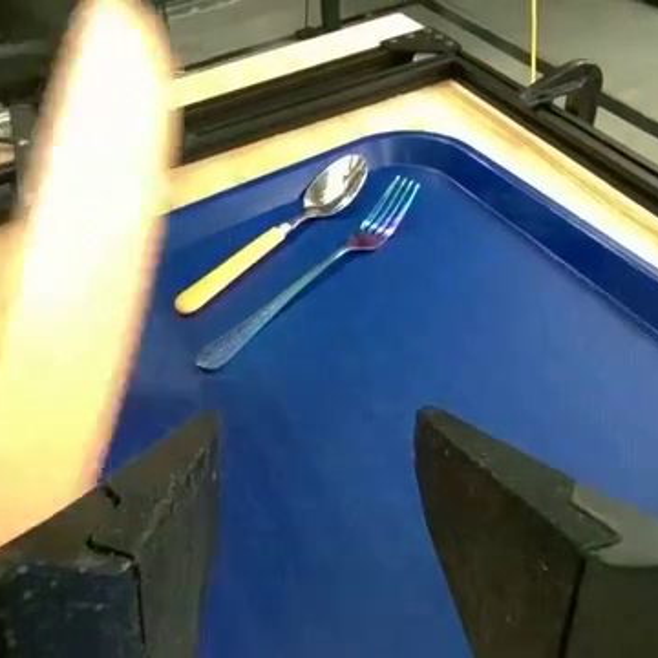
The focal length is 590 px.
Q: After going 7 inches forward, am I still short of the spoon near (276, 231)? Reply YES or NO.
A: YES
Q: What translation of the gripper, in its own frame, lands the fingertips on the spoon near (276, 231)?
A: left by 0.2 inches, down by 1.3 inches, forward by 13.6 inches
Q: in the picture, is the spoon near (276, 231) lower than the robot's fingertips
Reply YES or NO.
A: NO
